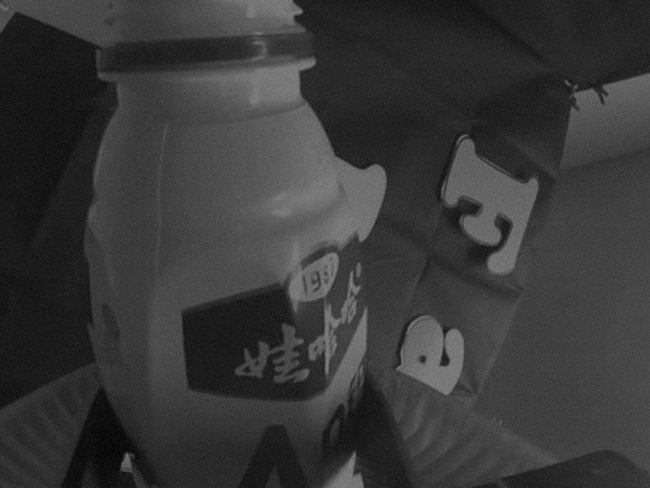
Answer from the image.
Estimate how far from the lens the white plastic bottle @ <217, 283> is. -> 0.083 m.
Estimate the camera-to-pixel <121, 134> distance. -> 0.083 m.
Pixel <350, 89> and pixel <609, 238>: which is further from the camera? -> Pixel <609, 238>.
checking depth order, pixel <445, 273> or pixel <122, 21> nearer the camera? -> Pixel <122, 21>.
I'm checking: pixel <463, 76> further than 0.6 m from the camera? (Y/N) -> Y.
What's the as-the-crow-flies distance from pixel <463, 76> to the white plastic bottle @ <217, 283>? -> 1.297 m.
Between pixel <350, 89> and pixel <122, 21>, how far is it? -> 1.031 m.
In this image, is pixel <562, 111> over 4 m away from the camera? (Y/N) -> N.
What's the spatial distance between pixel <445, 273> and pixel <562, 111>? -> 0.774 m.
